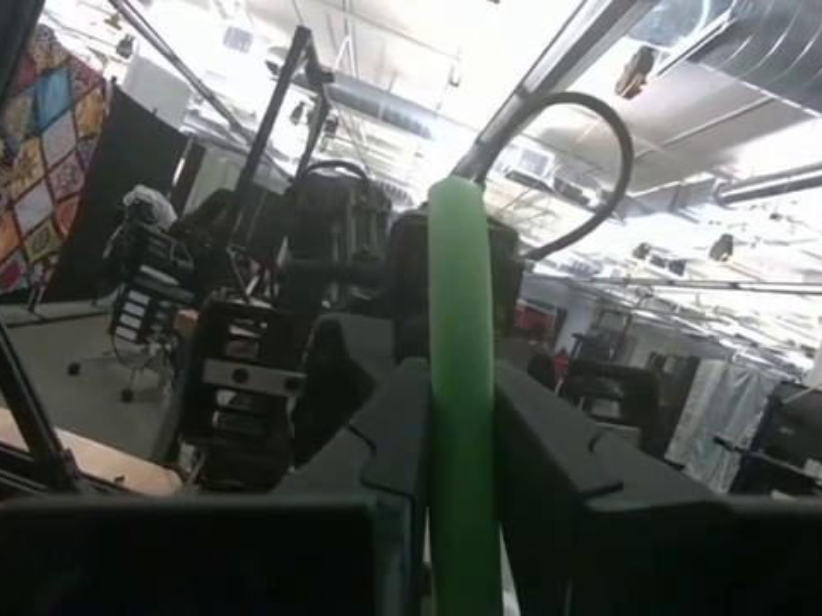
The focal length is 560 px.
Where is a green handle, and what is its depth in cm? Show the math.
Pixel: (461, 394)
Endpoints: (431, 397), (493, 395)
Size in pixels = sqrt((493 - 431)**2 + (397 - 395)**2) = 62 px
Real size ~ 1.0 cm
Distance = focal length * real size / size in pixels = 560 * 1.0 / 62 = 9.0 cm
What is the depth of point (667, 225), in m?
4.67
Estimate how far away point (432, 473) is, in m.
0.09
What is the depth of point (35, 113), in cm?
322.1
